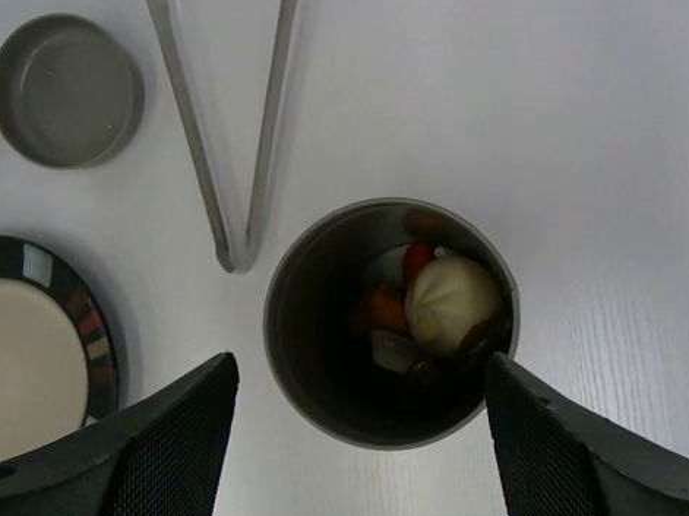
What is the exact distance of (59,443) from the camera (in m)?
0.087

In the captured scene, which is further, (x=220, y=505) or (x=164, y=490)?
(x=220, y=505)

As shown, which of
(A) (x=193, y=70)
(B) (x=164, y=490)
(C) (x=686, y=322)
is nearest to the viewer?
(B) (x=164, y=490)

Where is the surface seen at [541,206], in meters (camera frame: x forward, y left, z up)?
(0.373, -0.130, 0.034)

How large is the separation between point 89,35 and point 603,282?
0.417 m

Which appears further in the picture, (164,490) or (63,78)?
(63,78)

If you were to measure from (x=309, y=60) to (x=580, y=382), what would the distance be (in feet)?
0.950

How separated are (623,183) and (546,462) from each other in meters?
0.316

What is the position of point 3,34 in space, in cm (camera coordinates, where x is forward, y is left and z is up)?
(48.3, 27.7, 18.2)

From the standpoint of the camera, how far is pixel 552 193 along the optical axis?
1.220 feet

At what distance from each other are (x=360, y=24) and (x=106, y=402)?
32.2cm

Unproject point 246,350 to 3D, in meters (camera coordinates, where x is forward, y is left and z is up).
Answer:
(0.407, 0.069, -0.065)

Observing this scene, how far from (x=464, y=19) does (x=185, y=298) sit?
0.279 meters

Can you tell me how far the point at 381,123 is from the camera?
1.322 ft

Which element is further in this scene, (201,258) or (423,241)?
(201,258)

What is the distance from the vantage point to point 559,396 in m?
0.106

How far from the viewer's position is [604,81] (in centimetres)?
37.2

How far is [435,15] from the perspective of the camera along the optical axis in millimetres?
403

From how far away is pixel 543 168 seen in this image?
14.77 inches

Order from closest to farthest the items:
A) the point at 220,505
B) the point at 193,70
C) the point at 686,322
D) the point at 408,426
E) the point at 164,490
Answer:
1. the point at 164,490
2. the point at 408,426
3. the point at 686,322
4. the point at 220,505
5. the point at 193,70

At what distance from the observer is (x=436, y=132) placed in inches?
15.49

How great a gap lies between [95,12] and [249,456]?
363mm

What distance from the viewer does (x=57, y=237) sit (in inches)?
17.75
